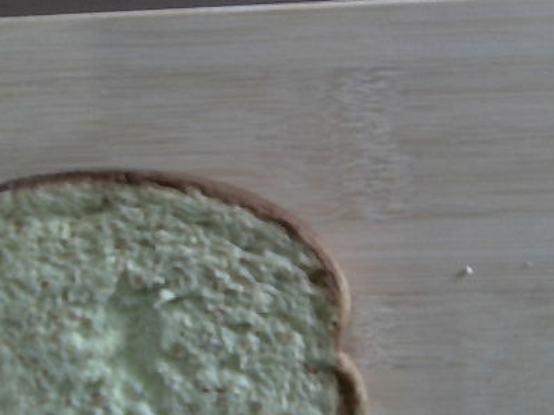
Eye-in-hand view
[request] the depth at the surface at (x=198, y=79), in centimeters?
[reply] Approx. 16.0 centimeters.
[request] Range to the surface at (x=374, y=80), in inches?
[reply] Approx. 6.1 inches.
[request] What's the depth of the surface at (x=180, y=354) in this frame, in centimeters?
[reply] Approx. 14.8 centimeters.
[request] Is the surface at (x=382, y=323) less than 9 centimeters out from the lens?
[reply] No.
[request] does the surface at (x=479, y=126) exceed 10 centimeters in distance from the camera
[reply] Yes.
